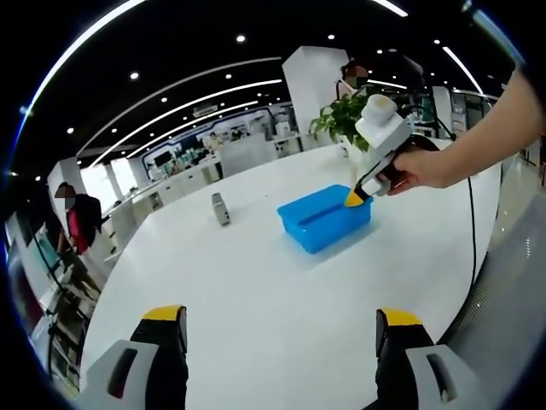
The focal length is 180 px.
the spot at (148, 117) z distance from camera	3.04 m
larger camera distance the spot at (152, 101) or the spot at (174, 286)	The spot at (152, 101)
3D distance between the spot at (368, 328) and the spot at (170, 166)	5.51 m
